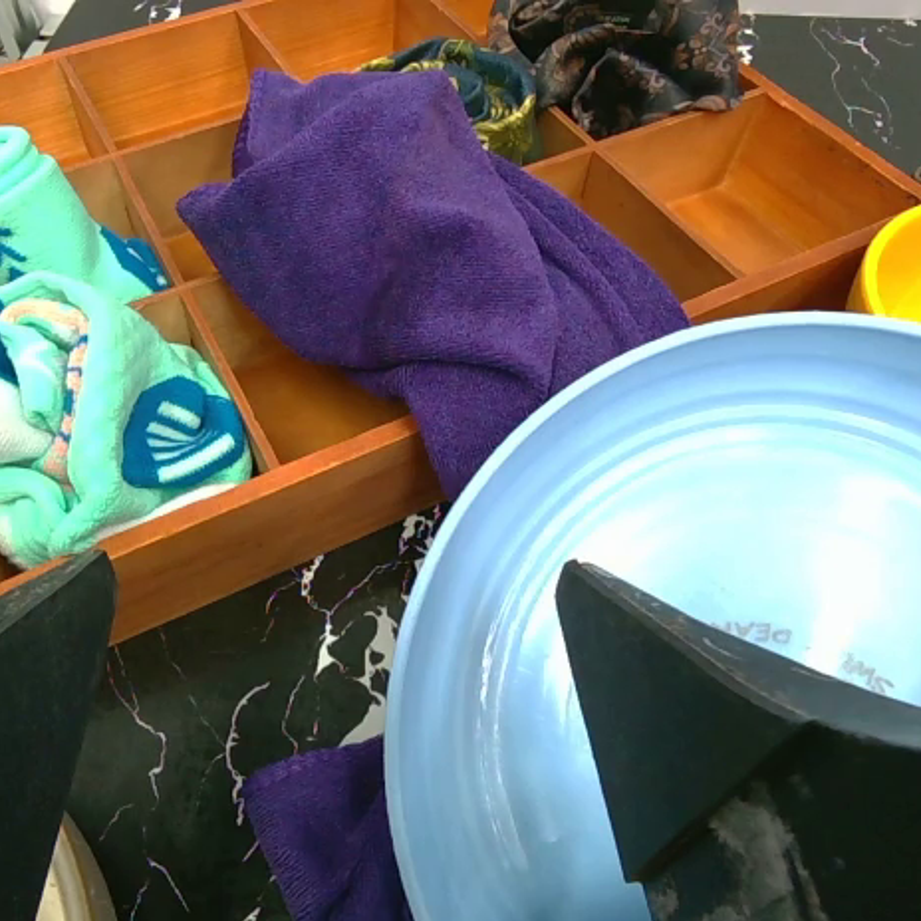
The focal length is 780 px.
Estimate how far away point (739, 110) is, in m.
0.31
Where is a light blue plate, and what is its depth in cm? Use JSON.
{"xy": [771, 471], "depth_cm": 19.8}
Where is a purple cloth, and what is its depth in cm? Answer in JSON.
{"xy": [405, 257], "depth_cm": 21.3}
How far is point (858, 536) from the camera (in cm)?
19.6
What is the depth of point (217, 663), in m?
0.24
